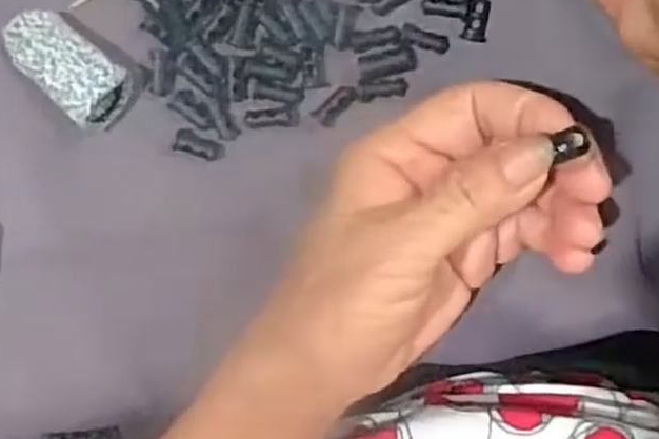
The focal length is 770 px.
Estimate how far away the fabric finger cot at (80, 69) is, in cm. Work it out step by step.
Endpoints: (11, 18), (126, 112)
Real size ≈ 5.3 cm
Size in the image = √((126 - 11)² + (112 - 18)²) = 149 px
Distance = focal length × real size / size in the image = 770 × 5.3 / 149 = 27.4 cm
